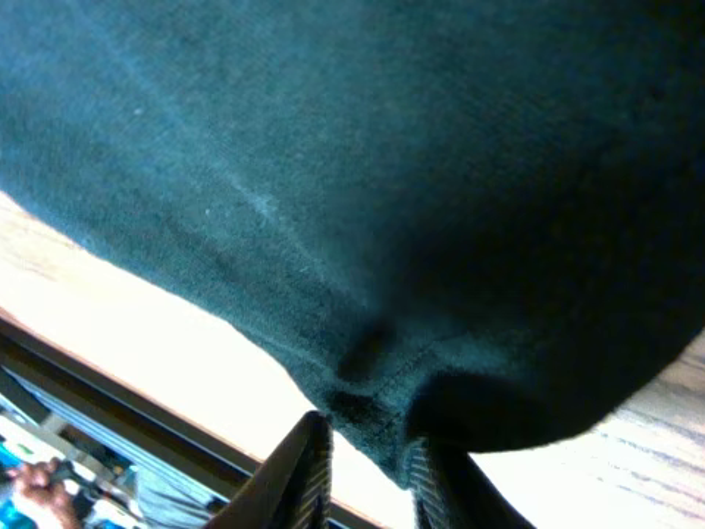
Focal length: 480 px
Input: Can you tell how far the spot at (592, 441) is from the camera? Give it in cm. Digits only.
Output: 8.4
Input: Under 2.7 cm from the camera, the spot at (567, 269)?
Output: No.
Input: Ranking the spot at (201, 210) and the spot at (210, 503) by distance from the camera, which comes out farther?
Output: spot at (210, 503)
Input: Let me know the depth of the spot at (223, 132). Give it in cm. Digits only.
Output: 7.7
